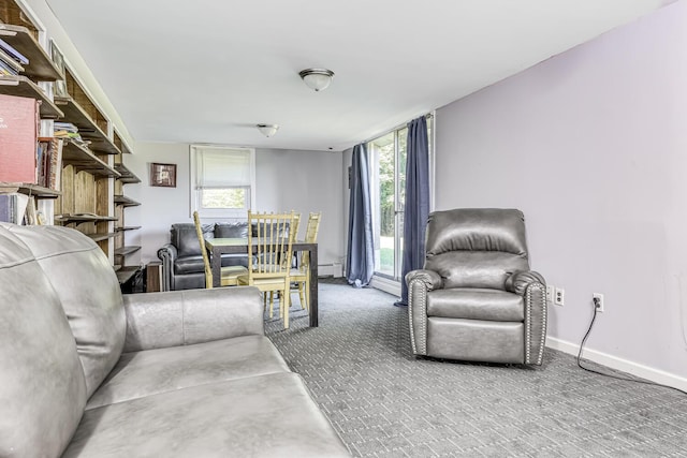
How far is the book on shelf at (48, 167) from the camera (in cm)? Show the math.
Edge pixels: (50, 137), (47, 188)
Actual size ≈ 24.5 cm
Size in the image = √((50 − 47)² + (188 − 137)²) = 51 px
Focal length ≈ 410 px
Distance from the camera = focal length × actual size / size in the image = 410 × 24.5 / 51 = 197.0 cm
